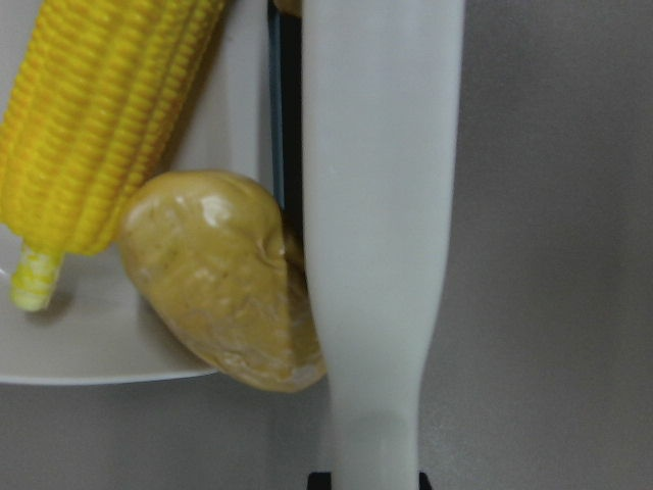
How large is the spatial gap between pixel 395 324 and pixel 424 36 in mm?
67

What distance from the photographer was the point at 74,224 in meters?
0.156

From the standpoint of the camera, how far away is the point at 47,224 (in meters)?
0.155

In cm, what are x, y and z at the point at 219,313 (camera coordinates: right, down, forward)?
(-3.4, 2.2, 14.8)

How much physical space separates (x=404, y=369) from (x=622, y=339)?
0.149 meters

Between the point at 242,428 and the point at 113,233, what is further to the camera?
the point at 242,428

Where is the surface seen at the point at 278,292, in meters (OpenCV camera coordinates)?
(-0.016, 0.016, 0.151)

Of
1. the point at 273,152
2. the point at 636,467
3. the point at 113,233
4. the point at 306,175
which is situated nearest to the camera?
the point at 306,175

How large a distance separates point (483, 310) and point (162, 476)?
0.179 meters

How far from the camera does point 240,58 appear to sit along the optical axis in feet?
0.602

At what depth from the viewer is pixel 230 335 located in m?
0.151

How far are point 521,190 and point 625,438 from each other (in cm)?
13.2

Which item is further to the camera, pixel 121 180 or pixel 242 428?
pixel 242 428

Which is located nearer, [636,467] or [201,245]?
[201,245]

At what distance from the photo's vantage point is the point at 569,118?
0.195 meters

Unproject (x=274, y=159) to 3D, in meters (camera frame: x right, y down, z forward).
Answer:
(-0.021, -0.033, 0.188)

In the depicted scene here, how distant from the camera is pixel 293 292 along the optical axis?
15.3cm

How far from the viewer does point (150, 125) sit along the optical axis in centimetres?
15.4

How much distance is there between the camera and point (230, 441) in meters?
0.233

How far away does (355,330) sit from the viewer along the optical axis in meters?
0.117

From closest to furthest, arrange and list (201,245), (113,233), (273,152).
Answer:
1. (201,245)
2. (113,233)
3. (273,152)

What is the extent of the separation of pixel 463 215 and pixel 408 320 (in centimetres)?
10.2

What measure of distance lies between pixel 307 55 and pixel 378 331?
0.221 feet
